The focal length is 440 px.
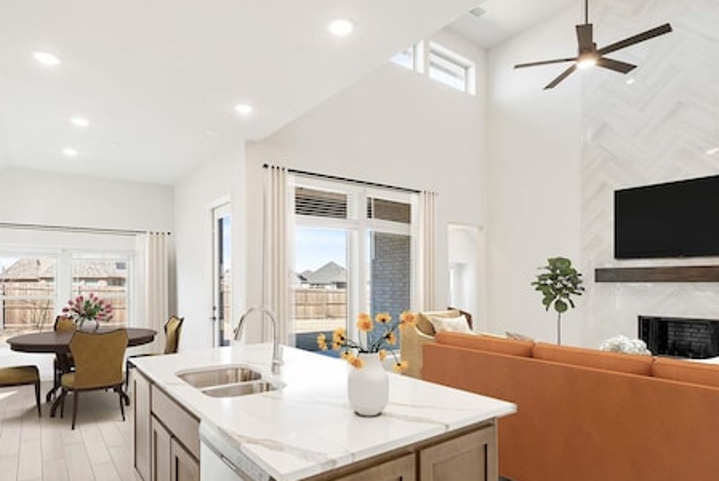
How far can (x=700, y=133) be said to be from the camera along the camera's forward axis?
5333 mm

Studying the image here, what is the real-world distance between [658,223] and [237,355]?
17.1ft

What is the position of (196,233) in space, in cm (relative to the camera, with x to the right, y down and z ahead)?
(-215, -8, 560)

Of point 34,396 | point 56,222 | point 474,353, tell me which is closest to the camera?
point 474,353

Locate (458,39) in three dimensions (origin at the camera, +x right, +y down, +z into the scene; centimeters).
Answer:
(151, -308, 726)

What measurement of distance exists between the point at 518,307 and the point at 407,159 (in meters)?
2.77

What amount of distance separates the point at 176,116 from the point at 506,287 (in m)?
5.29

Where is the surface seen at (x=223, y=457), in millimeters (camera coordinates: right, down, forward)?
(-438, 698, 1317)

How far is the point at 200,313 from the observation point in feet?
17.6

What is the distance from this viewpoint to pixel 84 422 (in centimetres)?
379

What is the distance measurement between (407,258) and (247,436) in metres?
5.13

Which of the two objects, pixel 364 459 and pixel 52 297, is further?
pixel 52 297

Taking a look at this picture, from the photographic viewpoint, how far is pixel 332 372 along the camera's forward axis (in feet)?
7.15

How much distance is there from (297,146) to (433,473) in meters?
4.09

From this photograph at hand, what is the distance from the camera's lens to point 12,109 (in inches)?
139

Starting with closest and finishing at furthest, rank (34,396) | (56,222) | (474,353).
(474,353) → (34,396) → (56,222)

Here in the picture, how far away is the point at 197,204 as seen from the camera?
556 centimetres

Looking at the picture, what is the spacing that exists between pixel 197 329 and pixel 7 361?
8.47 feet

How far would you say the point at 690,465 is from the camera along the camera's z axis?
1940 mm

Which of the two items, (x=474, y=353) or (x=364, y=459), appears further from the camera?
(x=474, y=353)

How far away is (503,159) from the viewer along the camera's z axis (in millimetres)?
7239

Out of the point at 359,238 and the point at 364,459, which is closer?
the point at 364,459

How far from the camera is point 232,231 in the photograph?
4.62m
